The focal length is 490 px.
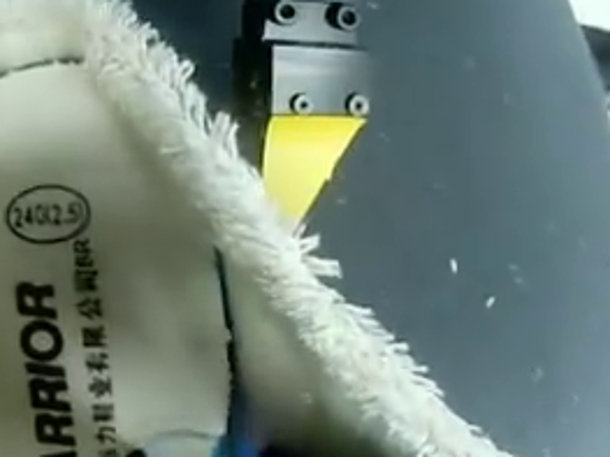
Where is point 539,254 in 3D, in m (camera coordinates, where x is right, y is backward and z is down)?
(0.082, -0.158, 0.006)

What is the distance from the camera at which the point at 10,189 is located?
0.275 ft

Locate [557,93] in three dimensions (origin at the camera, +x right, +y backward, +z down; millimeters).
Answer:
(101, -170, -54)

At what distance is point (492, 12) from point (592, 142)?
66 mm

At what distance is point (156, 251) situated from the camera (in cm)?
9.4

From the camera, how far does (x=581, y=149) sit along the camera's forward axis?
0.566 ft

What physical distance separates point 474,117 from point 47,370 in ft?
0.462

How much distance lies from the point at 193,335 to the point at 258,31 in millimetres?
62

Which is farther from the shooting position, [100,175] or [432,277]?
[432,277]

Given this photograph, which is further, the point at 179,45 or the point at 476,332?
the point at 476,332

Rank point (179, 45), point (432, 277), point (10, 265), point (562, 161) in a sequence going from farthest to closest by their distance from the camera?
point (562, 161)
point (432, 277)
point (179, 45)
point (10, 265)

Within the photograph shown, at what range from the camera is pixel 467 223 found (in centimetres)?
14.5

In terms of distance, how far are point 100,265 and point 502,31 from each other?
0.157 metres

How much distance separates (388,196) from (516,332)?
0.215 ft

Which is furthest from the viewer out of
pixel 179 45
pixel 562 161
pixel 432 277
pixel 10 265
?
pixel 562 161

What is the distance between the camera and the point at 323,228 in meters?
0.128

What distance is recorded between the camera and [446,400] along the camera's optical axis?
14.0 cm

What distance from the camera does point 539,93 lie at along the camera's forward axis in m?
0.165

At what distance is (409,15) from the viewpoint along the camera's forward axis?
0.145 m

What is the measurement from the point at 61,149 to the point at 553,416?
7.11 inches

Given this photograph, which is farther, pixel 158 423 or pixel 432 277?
pixel 432 277

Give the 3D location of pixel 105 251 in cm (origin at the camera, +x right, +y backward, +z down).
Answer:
(-3.9, -9.0, 0.4)

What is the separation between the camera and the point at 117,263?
3.60 inches
